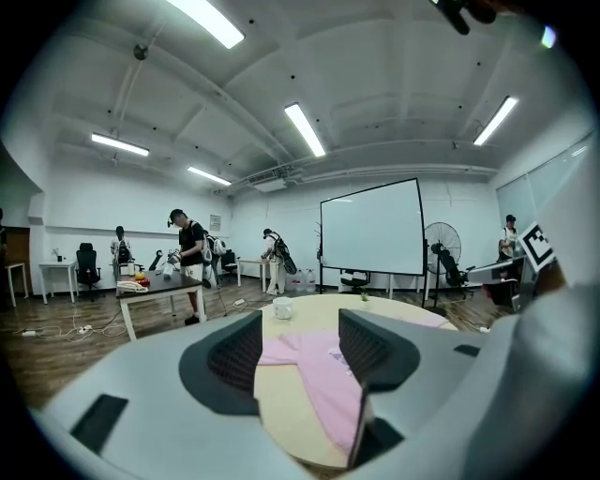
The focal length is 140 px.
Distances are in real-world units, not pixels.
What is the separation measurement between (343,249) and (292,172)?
2.712m

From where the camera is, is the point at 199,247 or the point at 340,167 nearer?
the point at 199,247

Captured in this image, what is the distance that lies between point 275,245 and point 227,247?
3038 millimetres

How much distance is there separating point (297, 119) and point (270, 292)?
10.587 ft

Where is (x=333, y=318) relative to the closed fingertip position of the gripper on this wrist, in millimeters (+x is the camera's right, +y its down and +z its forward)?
(162, 332, 543)

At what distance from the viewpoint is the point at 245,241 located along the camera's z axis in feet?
15.696

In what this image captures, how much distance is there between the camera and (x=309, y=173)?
3564 millimetres

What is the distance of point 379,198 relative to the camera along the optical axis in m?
1.296

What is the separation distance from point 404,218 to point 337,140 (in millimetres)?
2868

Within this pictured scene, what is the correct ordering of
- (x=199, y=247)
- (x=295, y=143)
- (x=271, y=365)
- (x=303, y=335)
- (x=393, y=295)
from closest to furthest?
(x=271, y=365), (x=303, y=335), (x=199, y=247), (x=393, y=295), (x=295, y=143)

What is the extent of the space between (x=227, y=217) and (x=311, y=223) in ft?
11.125

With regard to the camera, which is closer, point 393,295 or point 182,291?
point 182,291

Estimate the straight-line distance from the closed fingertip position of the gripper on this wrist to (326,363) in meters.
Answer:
0.398

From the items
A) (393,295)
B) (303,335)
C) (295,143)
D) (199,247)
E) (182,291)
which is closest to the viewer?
(303,335)

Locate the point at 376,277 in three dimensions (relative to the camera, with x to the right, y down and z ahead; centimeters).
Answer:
(178.0, 83.2, 298.8)

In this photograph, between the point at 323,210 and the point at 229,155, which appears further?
the point at 229,155

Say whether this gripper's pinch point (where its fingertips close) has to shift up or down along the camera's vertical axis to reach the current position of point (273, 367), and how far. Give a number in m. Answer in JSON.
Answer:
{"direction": "down", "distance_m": 0.320}

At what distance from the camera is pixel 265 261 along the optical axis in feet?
10.566

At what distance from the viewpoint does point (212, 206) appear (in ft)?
14.543

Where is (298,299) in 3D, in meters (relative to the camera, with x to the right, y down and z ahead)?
(-0.007, 0.399, 0.939)

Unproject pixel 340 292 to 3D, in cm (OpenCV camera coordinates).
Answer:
(92.9, 112.9, 302.2)

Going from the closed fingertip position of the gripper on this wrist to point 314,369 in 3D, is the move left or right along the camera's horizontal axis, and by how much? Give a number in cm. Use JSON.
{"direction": "right", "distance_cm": 3.5}

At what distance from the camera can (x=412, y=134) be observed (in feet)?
7.574

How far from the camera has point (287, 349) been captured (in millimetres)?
423

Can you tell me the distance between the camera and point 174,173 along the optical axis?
2.984m

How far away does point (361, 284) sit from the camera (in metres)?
2.408

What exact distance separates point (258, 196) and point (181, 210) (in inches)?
130.21
